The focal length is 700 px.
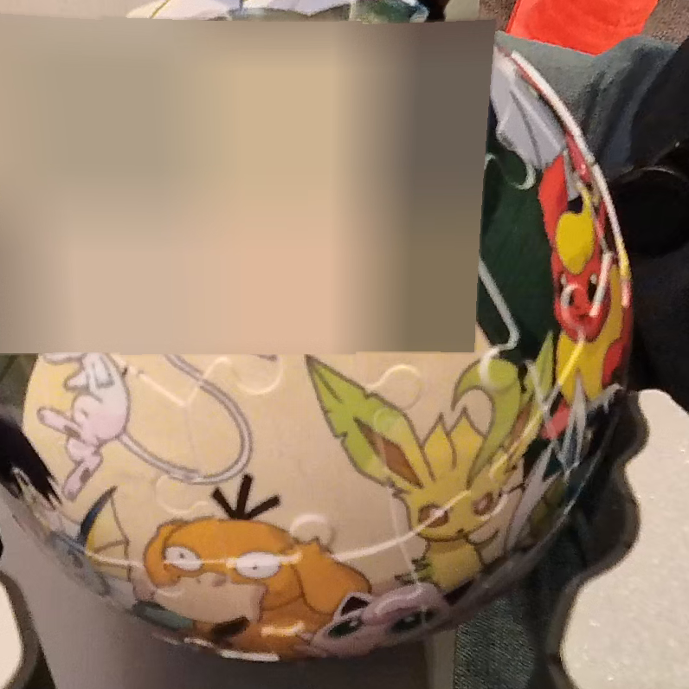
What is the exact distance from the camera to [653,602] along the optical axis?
7.7cm

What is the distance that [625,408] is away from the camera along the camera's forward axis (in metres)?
0.12

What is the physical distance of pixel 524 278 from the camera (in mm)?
101

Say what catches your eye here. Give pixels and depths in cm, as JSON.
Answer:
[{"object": "puzzle ball", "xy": [272, 514], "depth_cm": 9.3}]

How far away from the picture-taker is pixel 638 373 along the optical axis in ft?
0.81

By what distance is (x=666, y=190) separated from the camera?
0.24 metres

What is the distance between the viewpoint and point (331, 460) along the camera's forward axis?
9.2 cm
